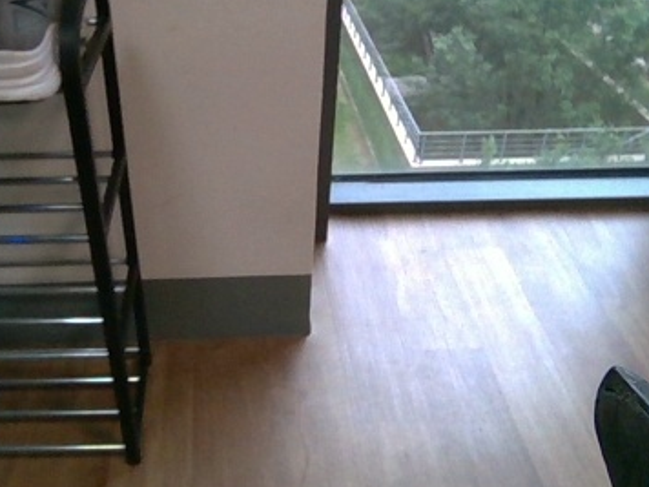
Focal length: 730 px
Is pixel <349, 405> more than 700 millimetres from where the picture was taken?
yes

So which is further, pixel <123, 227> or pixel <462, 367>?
As for pixel <123, 227> and pixel <462, 367>, the farther away is pixel <462, 367>.

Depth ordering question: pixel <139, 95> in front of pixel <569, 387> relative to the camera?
yes

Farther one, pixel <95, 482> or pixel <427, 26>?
Of pixel <95, 482> and pixel <427, 26>, the one sitting further away is pixel <427, 26>.

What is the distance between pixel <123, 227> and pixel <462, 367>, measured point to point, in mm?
The distance separating pixel <123, 227> and pixel <462, 367> is roughly 538 millimetres.

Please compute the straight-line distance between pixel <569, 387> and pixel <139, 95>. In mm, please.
A string stretched from pixel <569, 387> to pixel <139, 95> would measure 724 millimetres.

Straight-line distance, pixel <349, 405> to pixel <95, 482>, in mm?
Pixel <95, 482> lies at a distance from pixel <349, 405> of about 353 millimetres.

